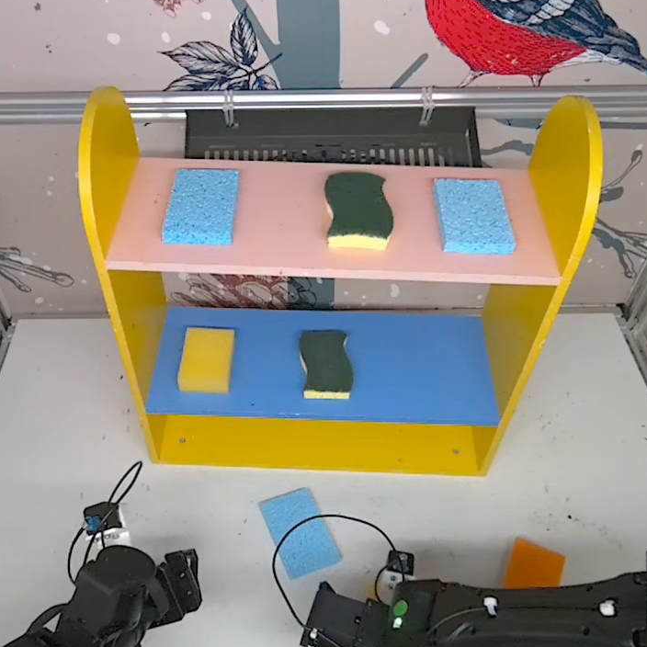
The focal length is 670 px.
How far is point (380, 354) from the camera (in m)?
0.98
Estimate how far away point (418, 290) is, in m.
1.26
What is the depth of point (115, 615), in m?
0.61
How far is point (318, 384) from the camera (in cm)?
92.7
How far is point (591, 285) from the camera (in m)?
1.21
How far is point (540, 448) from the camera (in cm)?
106.6
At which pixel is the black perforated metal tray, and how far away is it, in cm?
(255, 133), 95.8 cm
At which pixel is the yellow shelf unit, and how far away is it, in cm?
(277, 312), 126.0 cm
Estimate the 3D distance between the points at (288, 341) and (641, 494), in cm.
57.5
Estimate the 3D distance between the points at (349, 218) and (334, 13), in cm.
34.5
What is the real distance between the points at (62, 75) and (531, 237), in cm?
66.9
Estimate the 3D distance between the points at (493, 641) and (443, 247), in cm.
40.3
